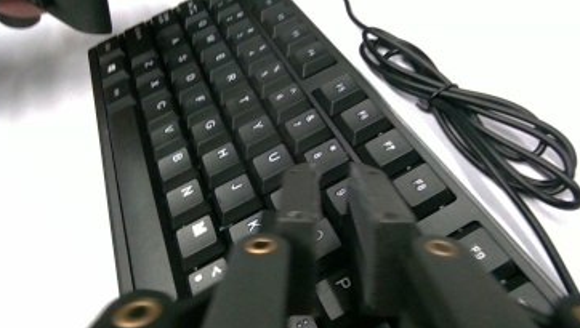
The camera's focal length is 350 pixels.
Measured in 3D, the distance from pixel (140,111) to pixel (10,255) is 9 cm.
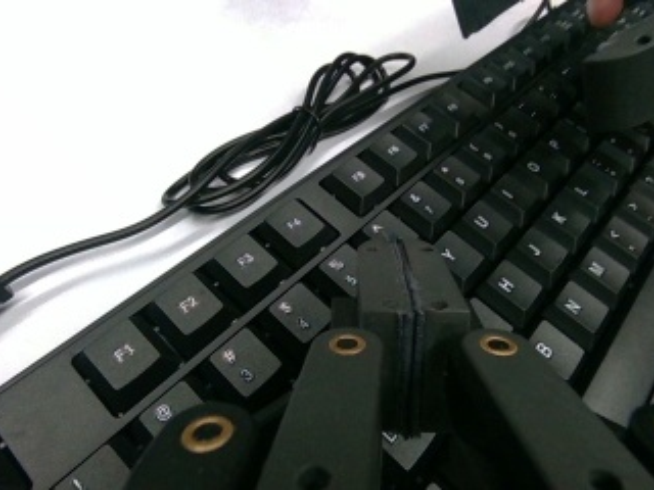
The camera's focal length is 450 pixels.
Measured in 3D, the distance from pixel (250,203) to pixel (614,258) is 13 cm.
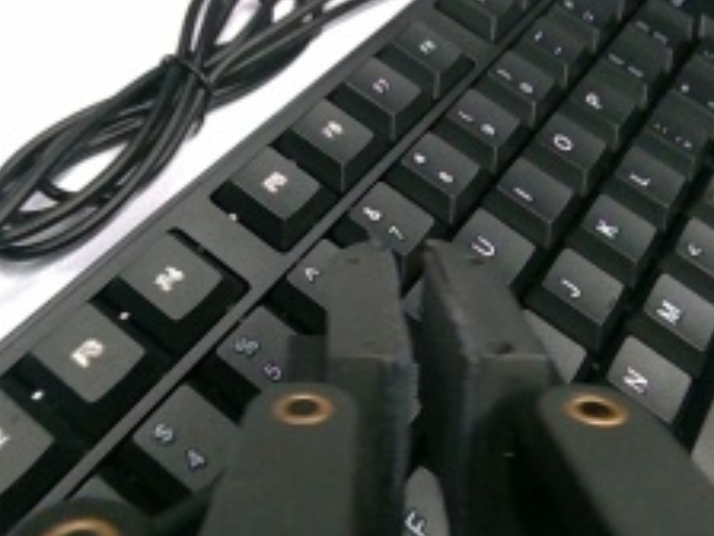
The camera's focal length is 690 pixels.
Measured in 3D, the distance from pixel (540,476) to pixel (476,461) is 1 cm.
